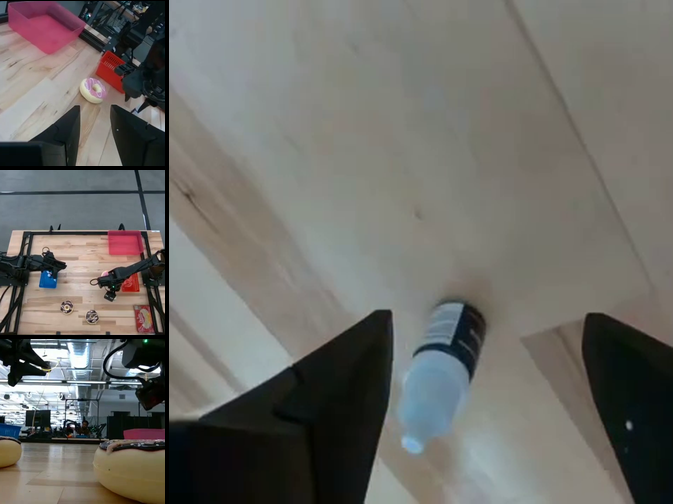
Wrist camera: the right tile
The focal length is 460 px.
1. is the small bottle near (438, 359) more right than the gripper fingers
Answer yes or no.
no
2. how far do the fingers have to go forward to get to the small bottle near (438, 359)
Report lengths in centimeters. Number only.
0.6
